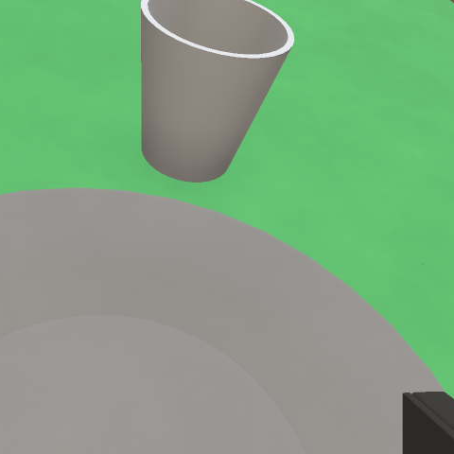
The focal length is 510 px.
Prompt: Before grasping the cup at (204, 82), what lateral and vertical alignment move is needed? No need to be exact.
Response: right by 0 inches; up by 4 inches

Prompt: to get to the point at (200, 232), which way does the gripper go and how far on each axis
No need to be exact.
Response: right by 0 inches; up by 2 inches; forward by 4 inches

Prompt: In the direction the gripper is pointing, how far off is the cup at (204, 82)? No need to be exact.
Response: 5 inches

